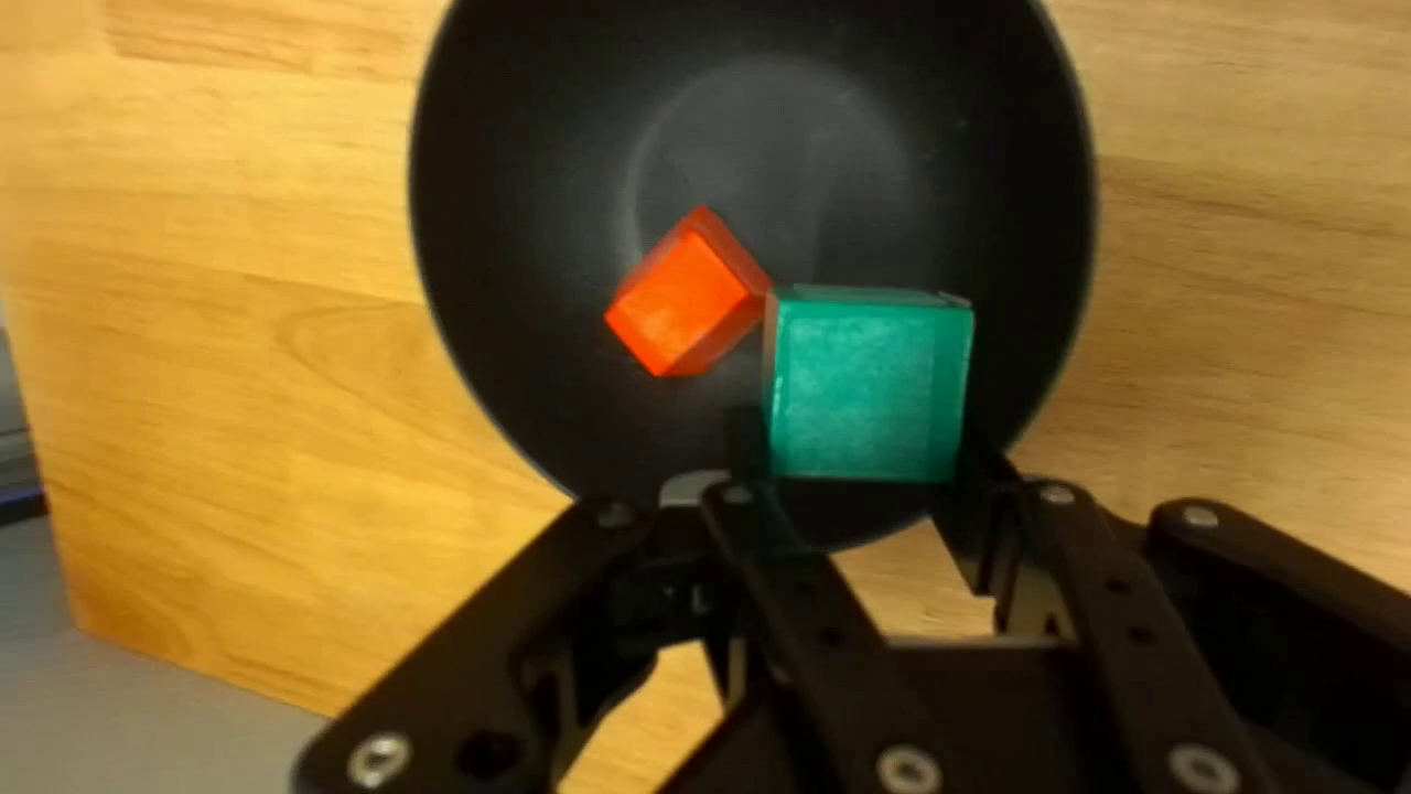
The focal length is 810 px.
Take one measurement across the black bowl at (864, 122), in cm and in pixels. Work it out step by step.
Actual size ~ 16.2 cm
Edge pixels: (418, 252), (1091, 252)
Size in pixels = 1091 - 418 = 673 px
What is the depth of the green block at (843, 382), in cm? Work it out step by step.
Actual size ~ 3.7 cm
Edge pixels: (763, 379), (965, 388)
Size in pixels = sqrt((965 - 763)**2 + (388 - 379)**2) = 202 px
Depth = focal length * actual size / size in pixels = 810 * 3.7 / 202 = 14.8 cm
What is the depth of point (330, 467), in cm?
35.3
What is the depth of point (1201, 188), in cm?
21.9
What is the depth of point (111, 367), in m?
0.374
